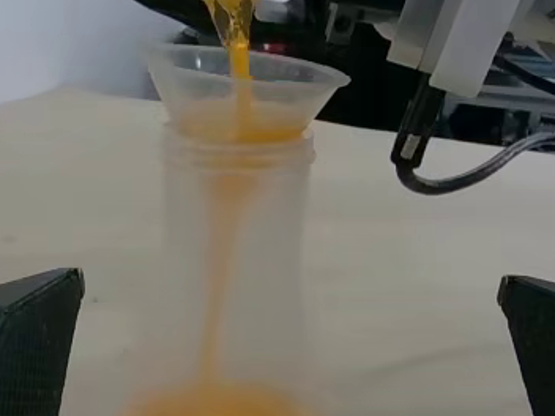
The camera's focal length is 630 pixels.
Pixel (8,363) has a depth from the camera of 6.9 centimetres.
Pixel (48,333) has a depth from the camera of 8.2 centimetres.
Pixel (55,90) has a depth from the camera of 84.6 centimetres.
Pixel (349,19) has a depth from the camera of 21.2 centimetres.
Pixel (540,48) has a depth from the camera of 25.0 centimetres.
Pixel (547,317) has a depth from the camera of 8.8 centimetres.
